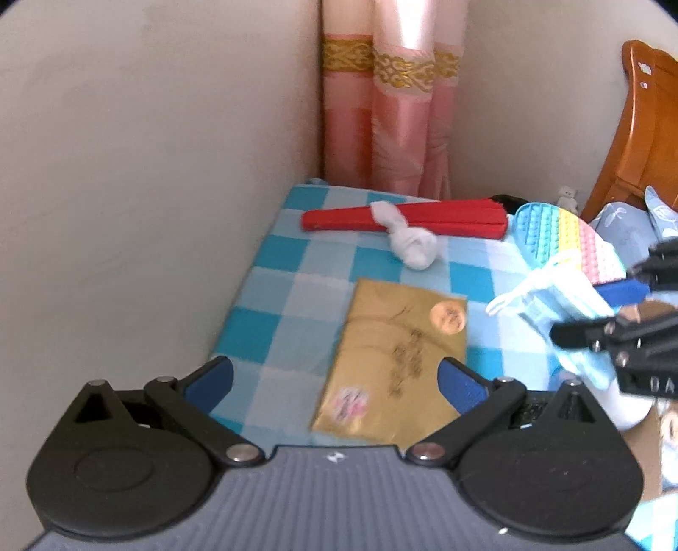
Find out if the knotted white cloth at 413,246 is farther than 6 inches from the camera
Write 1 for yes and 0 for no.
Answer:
1
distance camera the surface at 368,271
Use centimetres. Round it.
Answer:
35 centimetres
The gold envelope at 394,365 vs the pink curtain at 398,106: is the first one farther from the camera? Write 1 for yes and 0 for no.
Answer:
0
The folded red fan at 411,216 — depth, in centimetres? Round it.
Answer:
39 centimetres
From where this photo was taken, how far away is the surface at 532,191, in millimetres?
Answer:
1018 millimetres
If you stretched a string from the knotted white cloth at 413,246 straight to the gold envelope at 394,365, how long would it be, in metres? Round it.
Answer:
0.17 metres
